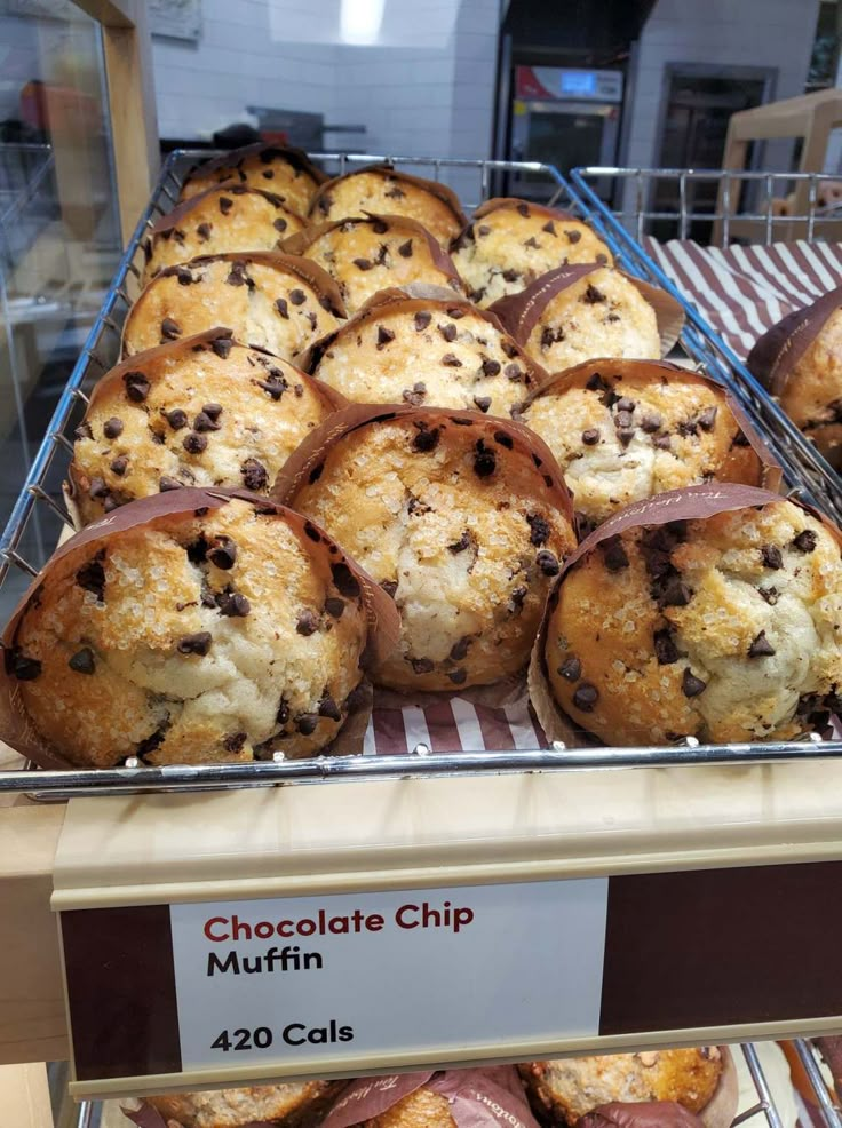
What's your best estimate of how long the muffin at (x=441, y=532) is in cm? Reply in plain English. At its longest, the muffin at (x=441, y=532) measures roughly 8.9 centimetres.
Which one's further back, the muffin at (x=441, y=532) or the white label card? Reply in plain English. Seen from the camera, of the muffin at (x=441, y=532) and the white label card the further one is the muffin.
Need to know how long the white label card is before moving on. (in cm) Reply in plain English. In real life, the white label card is about 10.2 centimetres long.
